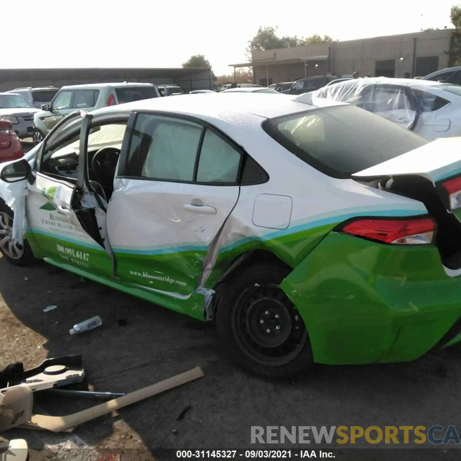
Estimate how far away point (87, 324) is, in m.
3.68
